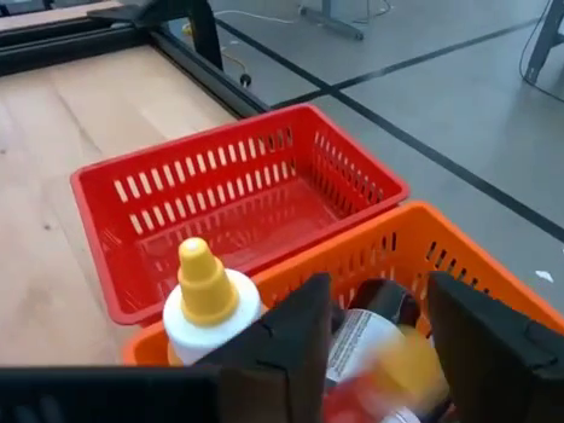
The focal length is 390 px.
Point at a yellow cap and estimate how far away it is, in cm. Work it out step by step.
Position in the image: (210, 296)
Edge pixels: (183, 291), (223, 270)
Size in the image = √((223 − 183)² + (291 − 270)²) = 45 px
Physical size ≈ 1.2 cm
Depth = focal length × physical size ÷ size in the image = 390 × 1.2 ÷ 45 = 10.4 cm
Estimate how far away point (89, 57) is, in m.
0.435
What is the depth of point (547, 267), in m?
1.315
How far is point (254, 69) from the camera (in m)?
2.257
